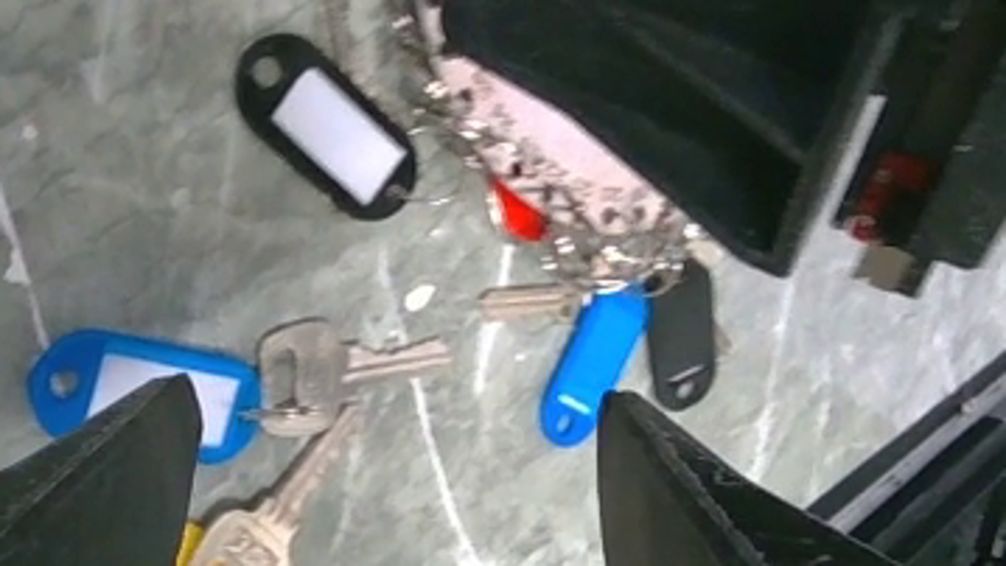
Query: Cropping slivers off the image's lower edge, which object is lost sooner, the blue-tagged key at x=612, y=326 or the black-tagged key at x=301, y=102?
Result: The blue-tagged key.
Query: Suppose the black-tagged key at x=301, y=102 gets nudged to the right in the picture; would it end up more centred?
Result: Yes.
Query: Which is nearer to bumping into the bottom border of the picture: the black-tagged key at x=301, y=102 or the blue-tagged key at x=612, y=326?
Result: The blue-tagged key.
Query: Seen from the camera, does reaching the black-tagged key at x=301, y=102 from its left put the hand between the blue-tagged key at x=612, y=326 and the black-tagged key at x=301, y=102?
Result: No.
